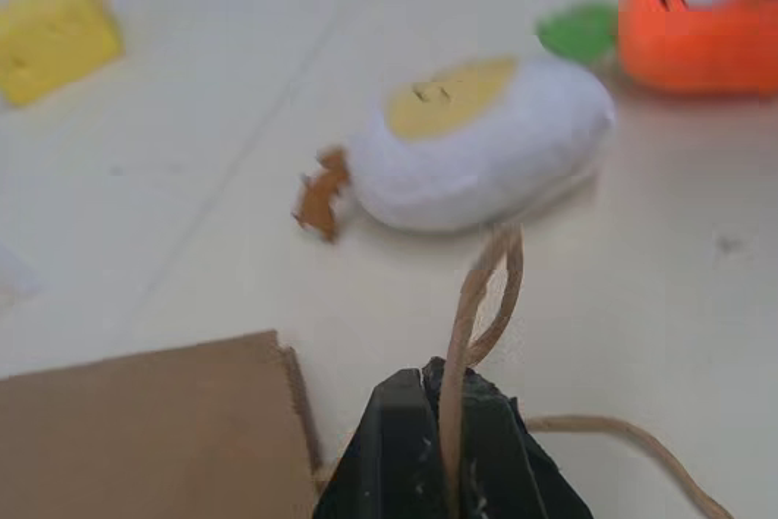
[request] Can u tell how long the egg plush is
[reply] around 4.6 inches
[request] gripper aperture needed for the egg plush?
[reply] around 2.1 inches
